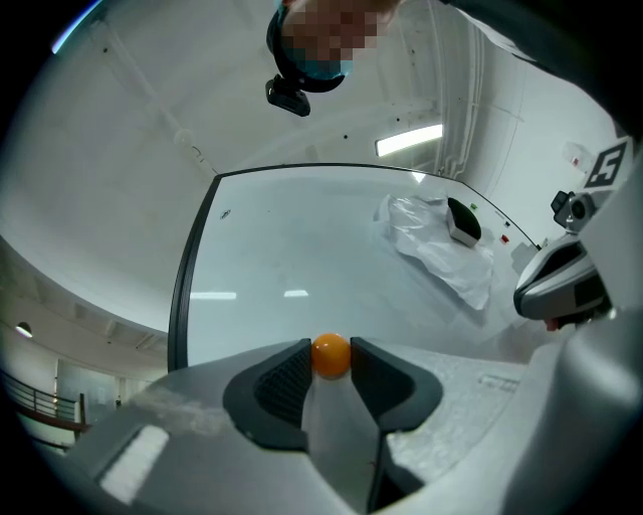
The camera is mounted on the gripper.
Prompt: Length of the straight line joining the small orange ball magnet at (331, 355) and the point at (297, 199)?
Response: about 23.5 cm

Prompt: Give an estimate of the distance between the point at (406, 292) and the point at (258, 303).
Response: about 14.7 cm

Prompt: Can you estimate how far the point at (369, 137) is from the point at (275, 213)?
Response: about 301.4 cm

